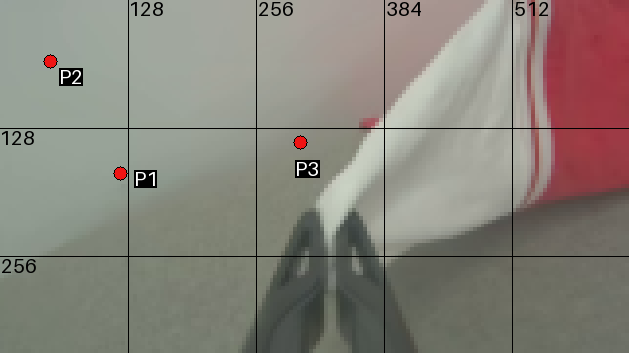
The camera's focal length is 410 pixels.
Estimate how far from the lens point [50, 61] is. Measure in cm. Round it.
40 centimetres
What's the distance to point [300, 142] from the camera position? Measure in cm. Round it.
48 centimetres
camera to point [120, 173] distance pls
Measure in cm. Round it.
48 centimetres
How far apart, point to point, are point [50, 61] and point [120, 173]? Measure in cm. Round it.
13 centimetres
